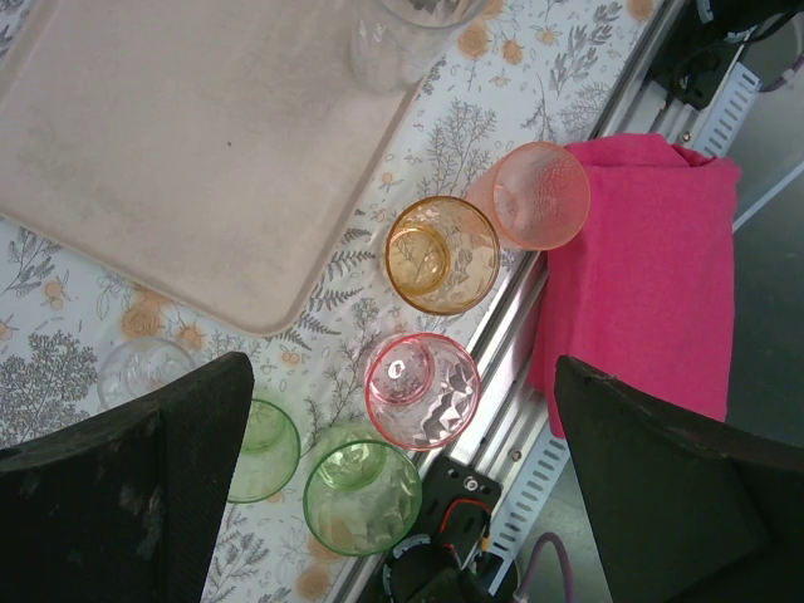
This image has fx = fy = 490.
### Which way must the camera pan, right or left, for the tray at [194, 143] to arrive at the middle of the frame?
Left

### A crop window starts centred on the image; to move it farther from the tray at [194, 143], should it slide left or right?
Right

